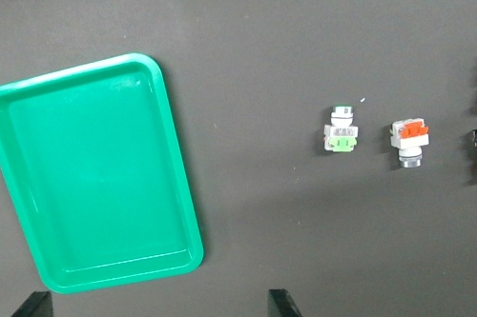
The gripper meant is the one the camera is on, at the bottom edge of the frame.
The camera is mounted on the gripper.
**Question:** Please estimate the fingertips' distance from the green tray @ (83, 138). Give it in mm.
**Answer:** About 425 mm from the green tray @ (83, 138).

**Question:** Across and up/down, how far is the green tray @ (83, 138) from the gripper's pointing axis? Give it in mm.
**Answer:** The gripper should go 141 mm left and 83 mm up.

